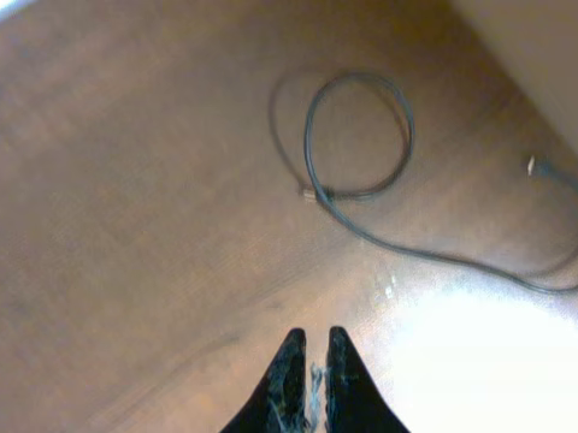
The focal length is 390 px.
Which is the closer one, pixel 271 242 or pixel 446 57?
pixel 271 242

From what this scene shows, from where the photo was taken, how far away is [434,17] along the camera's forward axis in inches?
18.24

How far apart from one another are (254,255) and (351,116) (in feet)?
0.624

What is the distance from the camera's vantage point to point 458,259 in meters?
0.425

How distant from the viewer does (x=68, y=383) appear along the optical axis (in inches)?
15.44

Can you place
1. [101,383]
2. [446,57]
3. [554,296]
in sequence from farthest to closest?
[446,57]
[554,296]
[101,383]

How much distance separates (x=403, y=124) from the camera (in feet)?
1.452

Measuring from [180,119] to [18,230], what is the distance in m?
0.197

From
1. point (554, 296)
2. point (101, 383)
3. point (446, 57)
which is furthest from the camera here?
point (446, 57)

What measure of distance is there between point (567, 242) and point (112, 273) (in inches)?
19.90

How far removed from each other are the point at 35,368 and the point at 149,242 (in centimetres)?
16.0

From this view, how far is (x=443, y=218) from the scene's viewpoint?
0.430 metres

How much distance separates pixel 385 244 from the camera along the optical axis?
1.389 ft

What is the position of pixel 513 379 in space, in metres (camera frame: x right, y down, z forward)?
(0.246, 0.179, 0.411)

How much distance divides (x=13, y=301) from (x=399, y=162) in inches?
16.67

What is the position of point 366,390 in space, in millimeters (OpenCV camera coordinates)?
(13, 29, 65)

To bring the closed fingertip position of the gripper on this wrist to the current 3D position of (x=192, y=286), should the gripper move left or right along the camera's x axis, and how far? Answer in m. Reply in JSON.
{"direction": "left", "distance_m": 0.105}

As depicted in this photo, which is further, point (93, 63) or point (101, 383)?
point (93, 63)

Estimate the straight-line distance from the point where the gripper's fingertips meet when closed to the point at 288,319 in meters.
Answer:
0.323

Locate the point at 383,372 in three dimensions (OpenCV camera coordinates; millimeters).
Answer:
(100, 164, 406)

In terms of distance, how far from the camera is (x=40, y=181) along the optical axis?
41.7 cm

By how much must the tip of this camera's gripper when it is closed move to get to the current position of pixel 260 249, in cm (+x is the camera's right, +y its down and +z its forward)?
(-3.5, 0.1, 32.2)

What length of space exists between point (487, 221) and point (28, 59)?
536 mm

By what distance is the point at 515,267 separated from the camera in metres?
0.427

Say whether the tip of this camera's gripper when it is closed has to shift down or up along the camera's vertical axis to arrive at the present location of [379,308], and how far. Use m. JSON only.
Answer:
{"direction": "down", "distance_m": 0.064}

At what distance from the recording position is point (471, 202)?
434mm
